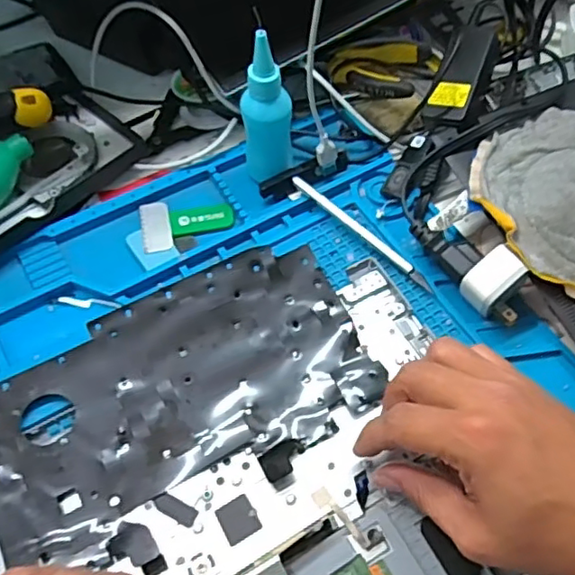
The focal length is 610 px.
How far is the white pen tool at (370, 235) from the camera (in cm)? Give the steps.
Edges: (292, 176), (432, 288)
Physical span across the line of sight ≈ 13.1 cm
Span in pixels = sqrt((432 - 292)^2 + (288 - 176)^2) = 179 px
Depth = focal length * physical span / span in pixels = 610 * 13.1 / 179 = 44.6 cm
